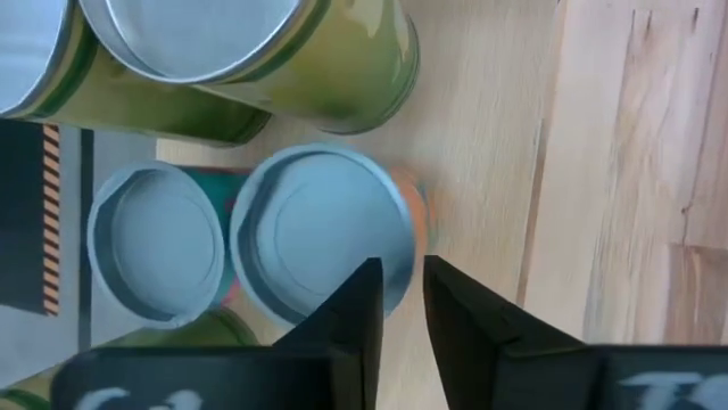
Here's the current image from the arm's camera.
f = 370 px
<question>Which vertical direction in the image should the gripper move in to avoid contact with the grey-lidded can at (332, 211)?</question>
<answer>down</answer>
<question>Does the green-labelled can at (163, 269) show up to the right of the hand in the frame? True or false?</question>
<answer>False.</answer>
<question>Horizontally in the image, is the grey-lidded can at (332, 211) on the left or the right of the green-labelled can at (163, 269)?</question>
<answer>right</answer>
